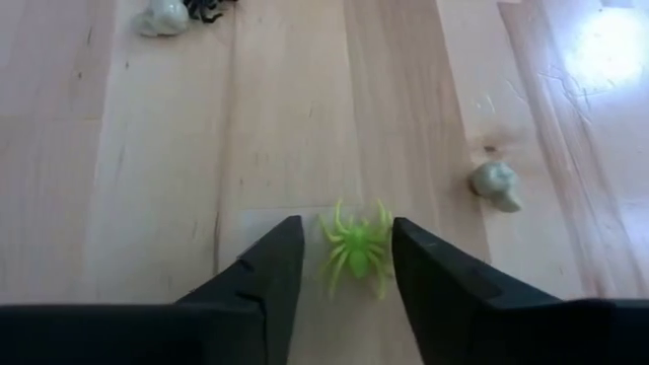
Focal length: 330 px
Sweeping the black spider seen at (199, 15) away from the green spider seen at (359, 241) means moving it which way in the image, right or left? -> left
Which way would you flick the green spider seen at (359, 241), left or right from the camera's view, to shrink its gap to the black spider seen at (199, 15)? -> left
